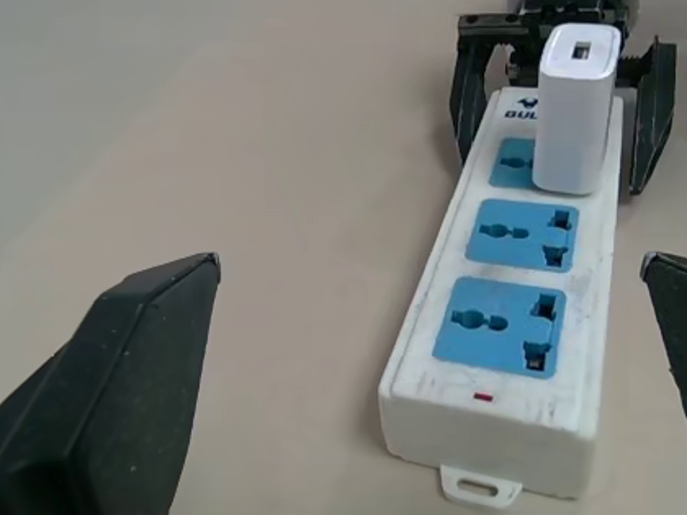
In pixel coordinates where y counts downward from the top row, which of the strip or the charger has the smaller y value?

the charger

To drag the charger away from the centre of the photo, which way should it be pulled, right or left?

right

